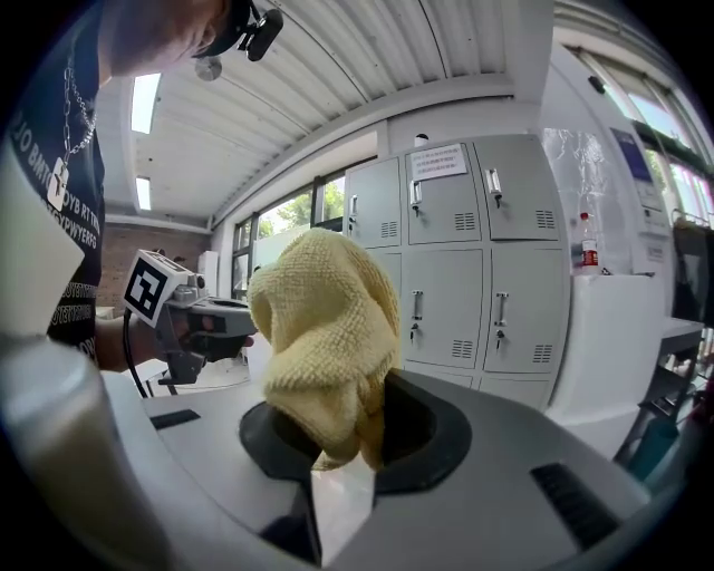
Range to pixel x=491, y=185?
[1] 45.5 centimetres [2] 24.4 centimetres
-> 1
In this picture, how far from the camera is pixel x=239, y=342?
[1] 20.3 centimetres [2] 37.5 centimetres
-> 1
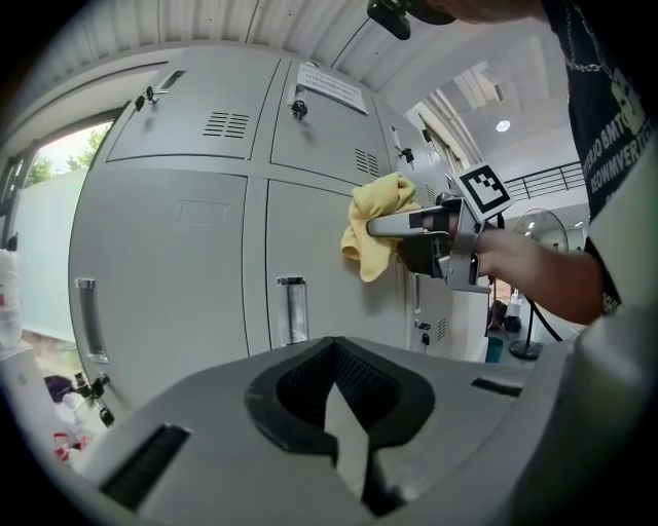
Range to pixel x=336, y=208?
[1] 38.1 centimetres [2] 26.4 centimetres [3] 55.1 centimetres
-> 2
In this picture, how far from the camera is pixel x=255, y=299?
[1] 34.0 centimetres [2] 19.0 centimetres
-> 2
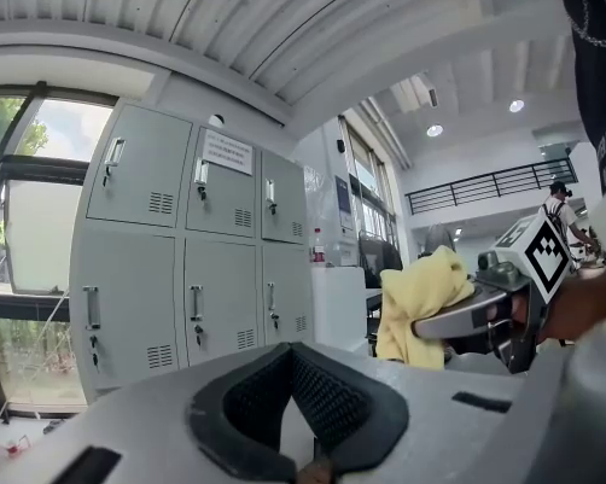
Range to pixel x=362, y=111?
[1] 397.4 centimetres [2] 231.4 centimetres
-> 1
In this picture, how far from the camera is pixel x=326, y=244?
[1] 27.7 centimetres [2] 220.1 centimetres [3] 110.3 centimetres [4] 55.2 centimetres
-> 3
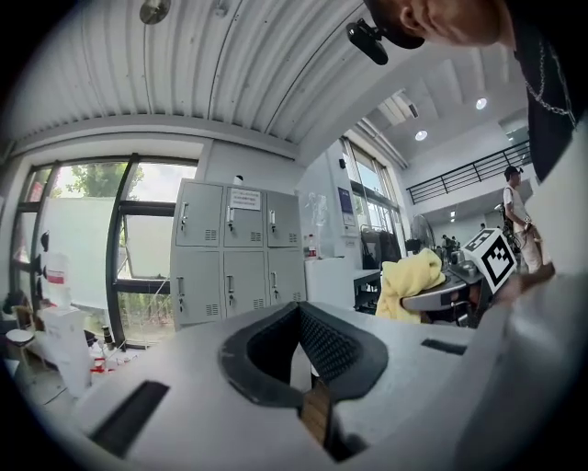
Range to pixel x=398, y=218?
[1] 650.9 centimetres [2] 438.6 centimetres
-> 2
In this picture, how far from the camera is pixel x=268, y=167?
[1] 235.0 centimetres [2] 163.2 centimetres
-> 2
